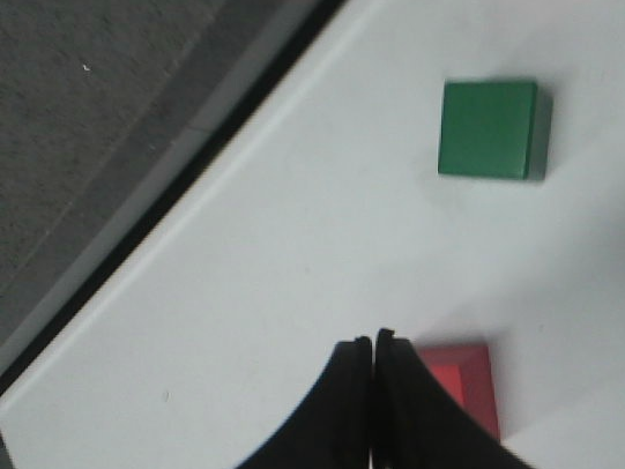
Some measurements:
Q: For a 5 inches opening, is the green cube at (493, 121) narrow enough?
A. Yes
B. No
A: A
